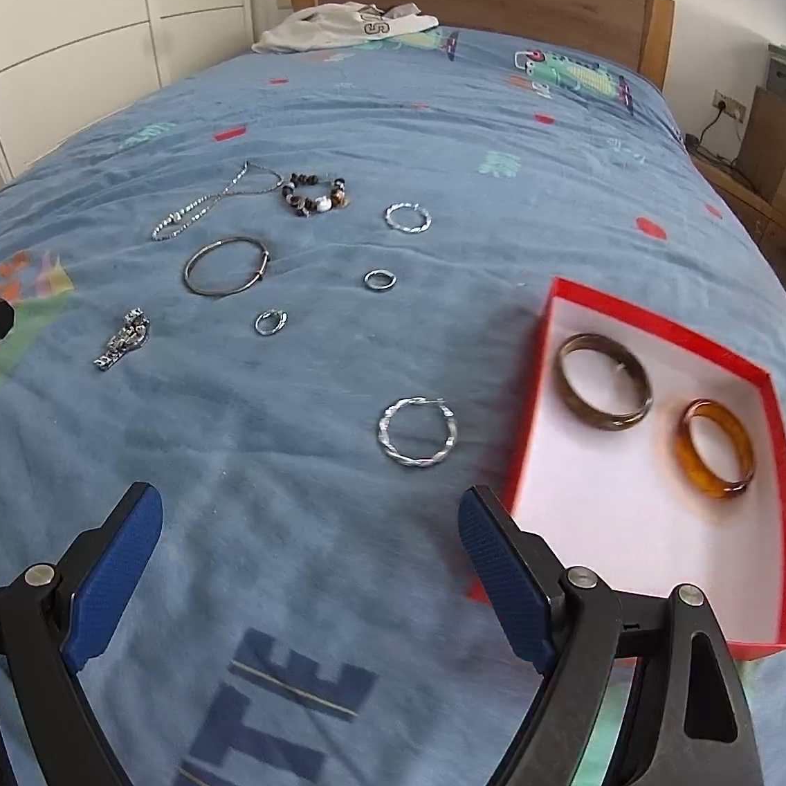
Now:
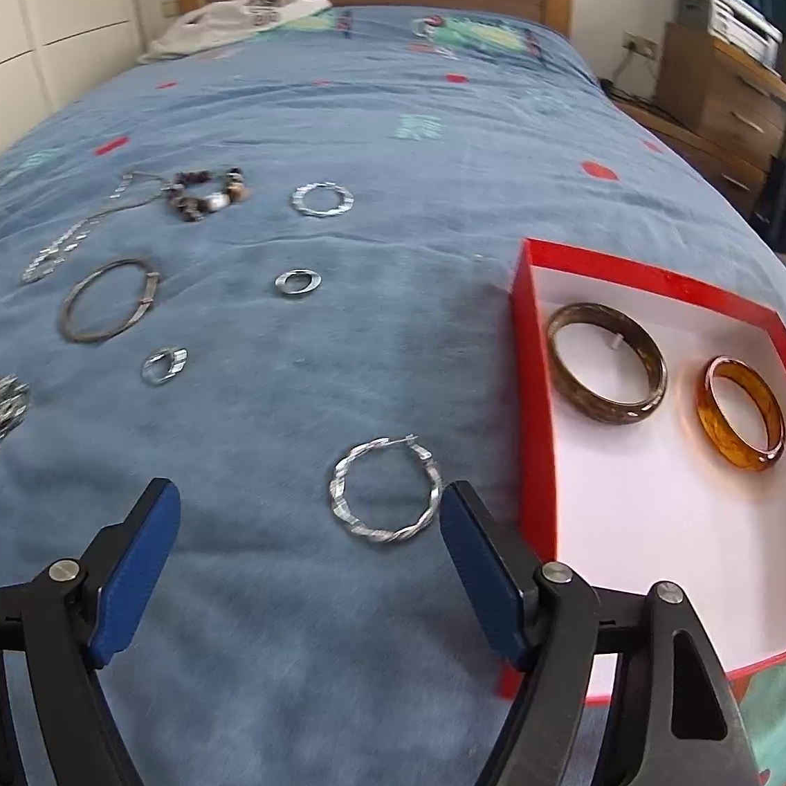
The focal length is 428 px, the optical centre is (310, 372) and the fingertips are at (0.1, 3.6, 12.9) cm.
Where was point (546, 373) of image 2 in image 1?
[543, 378]
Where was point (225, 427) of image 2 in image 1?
[308, 372]
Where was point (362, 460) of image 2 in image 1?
[404, 409]
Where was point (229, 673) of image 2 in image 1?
[281, 537]
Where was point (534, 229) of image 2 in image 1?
[574, 270]
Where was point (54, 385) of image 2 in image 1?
[175, 323]
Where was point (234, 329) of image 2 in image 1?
[326, 306]
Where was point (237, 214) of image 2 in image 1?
[338, 217]
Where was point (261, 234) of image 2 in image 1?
[355, 238]
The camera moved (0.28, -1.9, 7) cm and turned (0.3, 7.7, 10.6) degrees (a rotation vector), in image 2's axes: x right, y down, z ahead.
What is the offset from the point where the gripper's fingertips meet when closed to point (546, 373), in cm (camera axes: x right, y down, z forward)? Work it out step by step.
Same point in image 1: (543, 378)
Lens distortion: large, but it mostly cancels out here
With the camera's turn undone = (543, 378) rotated by (-0.3, -7.7, -10.6) degrees = (471, 345)
Disparity in x = 471 - 546 = -75 px
Pixels from centre = 471 - 310 = 161 px
Depth = (focal length · move right - pixels from centre · move ahead) / disparity = (428 · 0.28 - 161 · 7) / (-75) = (119.84 - 1127) / (-75) = -1007.16 / (-75) = 13.4 cm
Right of the camera ≈ 8.3 cm
Down from the camera ≈ 0.0 cm
From the fingertips = (right, down, depth) - fingertips = (8.3, 0.0, 13.4) - (0.1, 3.6, 12.9) = (8.2, -3.6, 0.5) cm
Between the fingers? no
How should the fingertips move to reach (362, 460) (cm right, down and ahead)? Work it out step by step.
Same point in image 1: (404, 409)
Lens distortion: small
With the camera's turn undone = (404, 409) rotated by (-0.3, -7.7, -10.6) degrees = (351, 398)
Disparity in y = 398 - 460 = -62 px
Pixels from centre = 398 - 372 = 26 px
Depth = (focal length · move down - pixels from centre · move ahead) / disparity = (428 · (-1.9) - 26 · 7) / (-62) = (-813.2 - 182) / (-62) = -995.2 / (-62) = 16.1 cm
Right of the camera = (x - centre x) · depth / focal length = (362 - 310) · 16.1 / 428 = 2.0 cm
Down from the camera = (y - centre y) · depth / focal length = (460 - 372) · 16.1 / 428 = 3.3 cm
From the fingertips = (right, down, depth) - fingertips = (2.0, 3.3, 16.1) - (0.1, 3.6, 12.9) = (1.9, -0.3, 3.2) cm
Between the fingers? no
